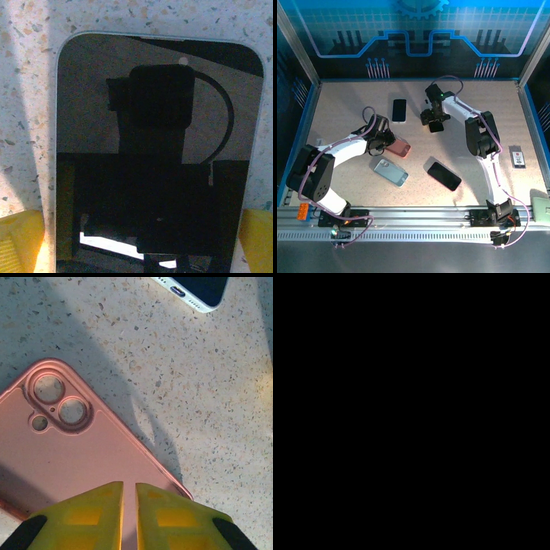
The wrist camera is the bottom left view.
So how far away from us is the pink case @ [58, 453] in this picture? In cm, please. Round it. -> Its depth is about 12 centimetres.
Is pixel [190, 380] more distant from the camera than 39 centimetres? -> No.
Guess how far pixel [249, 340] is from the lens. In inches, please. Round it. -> Roughly 8 inches.
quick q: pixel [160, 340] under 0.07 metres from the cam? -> No.
